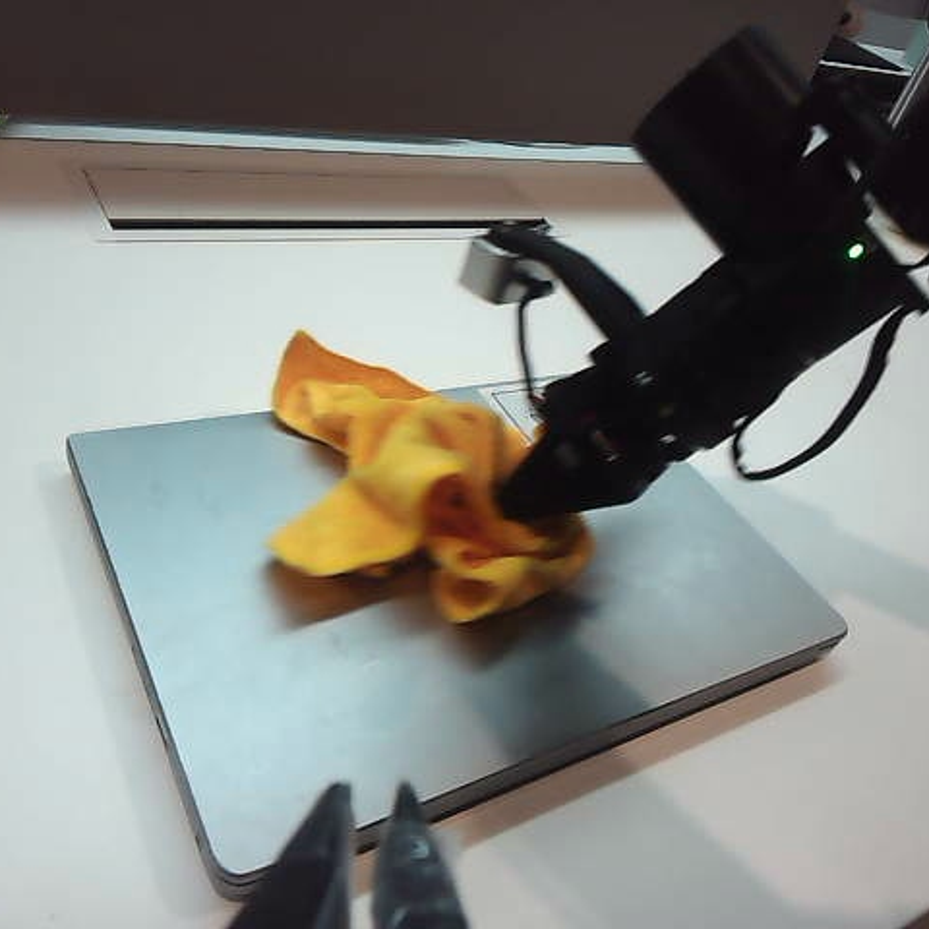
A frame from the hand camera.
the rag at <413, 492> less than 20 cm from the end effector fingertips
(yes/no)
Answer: no
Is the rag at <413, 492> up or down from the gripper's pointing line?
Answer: down
